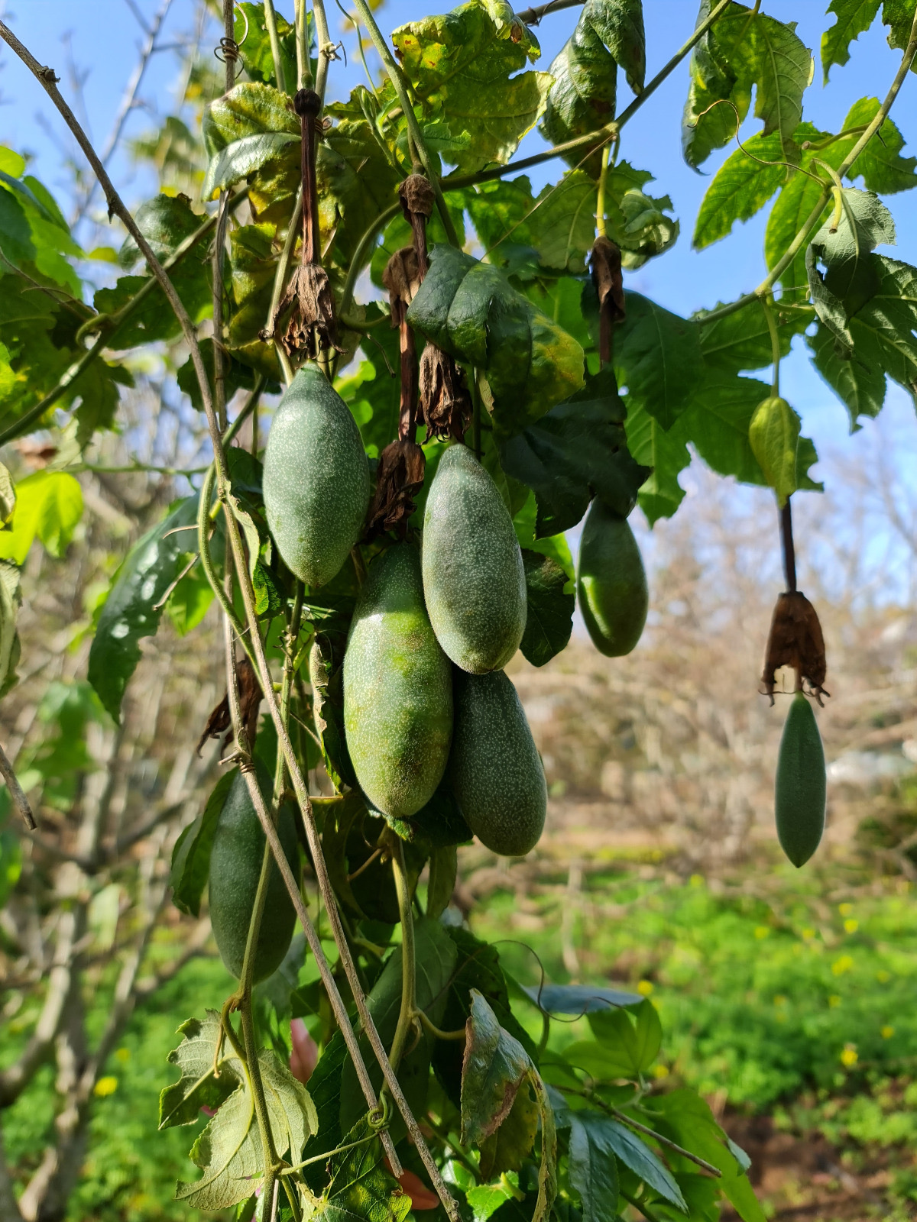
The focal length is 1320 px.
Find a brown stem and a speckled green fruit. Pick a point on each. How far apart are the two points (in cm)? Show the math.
Brown stem: pixel (309, 172), depth ≈ 42.2 cm
Speckled green fruit: pixel (395, 690), depth ≈ 37.9 cm
Gap in the image plane ≈ 16.5 cm
Depth gap = 42.2 - 37.9 = 4.3 cm
Total distance = sqrt(gap in the image plane^2 + depth gap^2) = sqrt(16.5^2 + 4.3^2) = 17.1 cm
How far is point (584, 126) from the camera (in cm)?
51.6
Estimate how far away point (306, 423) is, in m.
0.390
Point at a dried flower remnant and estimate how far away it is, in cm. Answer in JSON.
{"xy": [309, 268], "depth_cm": 40.3}
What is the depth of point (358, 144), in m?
0.498
